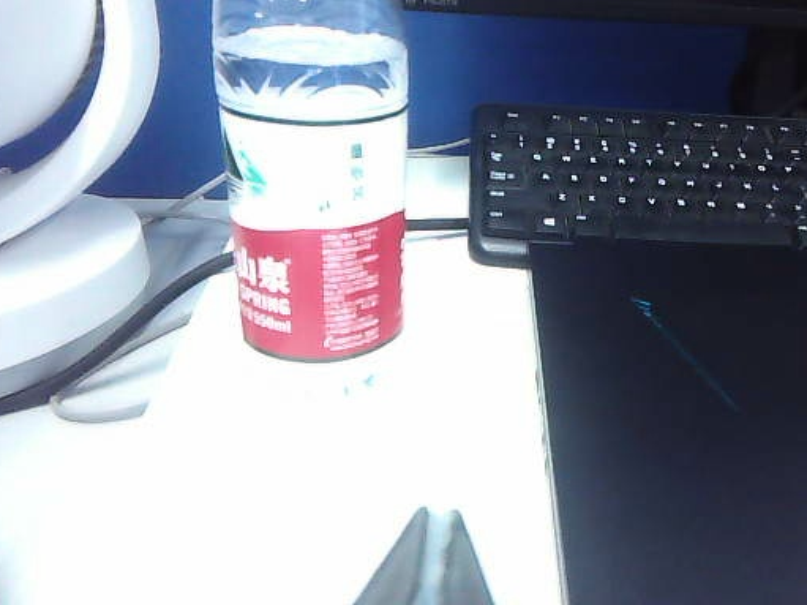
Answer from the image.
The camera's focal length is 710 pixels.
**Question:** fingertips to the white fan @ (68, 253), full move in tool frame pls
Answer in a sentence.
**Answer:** It's 8.6 inches to the left, 4.4 inches down and 9.9 inches forward in the gripper's frame.

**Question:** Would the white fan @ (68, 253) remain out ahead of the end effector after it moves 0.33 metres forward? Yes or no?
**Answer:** No.

